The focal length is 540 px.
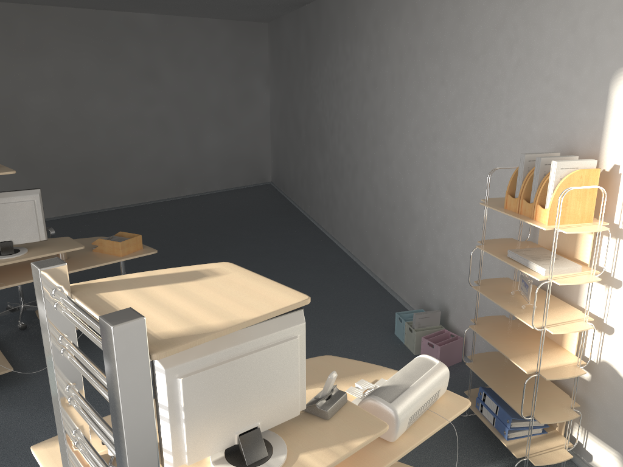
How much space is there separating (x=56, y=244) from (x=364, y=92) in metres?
3.33

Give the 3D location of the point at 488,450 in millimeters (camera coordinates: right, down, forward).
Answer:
(1011, 1237, 3077)

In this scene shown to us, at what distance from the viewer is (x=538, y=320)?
269cm

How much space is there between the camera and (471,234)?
12.6 feet

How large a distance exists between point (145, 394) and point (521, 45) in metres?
2.94

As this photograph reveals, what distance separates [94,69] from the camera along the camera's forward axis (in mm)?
8037

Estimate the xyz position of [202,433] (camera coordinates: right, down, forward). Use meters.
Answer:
(-0.32, 0.59, 1.60)

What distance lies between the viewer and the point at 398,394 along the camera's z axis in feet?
6.79

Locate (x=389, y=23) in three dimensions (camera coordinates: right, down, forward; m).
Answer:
(0.71, -1.91, 4.89)

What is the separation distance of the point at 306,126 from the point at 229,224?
182cm

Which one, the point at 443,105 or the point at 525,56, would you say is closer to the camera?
the point at 525,56

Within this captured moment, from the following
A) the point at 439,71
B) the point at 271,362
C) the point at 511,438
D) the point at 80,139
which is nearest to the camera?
the point at 271,362

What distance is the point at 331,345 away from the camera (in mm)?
4273

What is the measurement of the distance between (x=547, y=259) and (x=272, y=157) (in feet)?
26.7

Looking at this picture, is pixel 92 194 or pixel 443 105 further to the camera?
pixel 92 194

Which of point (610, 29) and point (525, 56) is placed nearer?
point (610, 29)

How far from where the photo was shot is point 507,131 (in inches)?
132

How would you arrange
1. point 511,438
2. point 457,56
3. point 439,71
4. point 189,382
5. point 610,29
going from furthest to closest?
point 439,71, point 457,56, point 511,438, point 610,29, point 189,382

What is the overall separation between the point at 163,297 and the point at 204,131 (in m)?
8.40

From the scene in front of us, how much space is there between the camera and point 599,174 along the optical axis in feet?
8.22

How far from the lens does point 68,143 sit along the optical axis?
8.00 metres

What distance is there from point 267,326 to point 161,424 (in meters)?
0.42

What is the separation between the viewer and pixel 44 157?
781 cm
